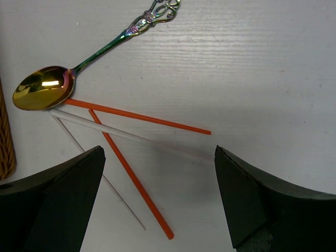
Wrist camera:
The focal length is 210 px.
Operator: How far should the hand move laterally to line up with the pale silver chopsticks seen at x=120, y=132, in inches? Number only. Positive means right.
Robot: -1.9
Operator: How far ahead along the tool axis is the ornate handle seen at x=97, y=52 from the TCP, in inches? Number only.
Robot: 4.7
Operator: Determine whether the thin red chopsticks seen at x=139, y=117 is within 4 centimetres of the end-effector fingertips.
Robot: no
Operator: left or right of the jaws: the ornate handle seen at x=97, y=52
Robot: left
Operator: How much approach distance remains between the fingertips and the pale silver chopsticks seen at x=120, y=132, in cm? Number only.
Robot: 6.6
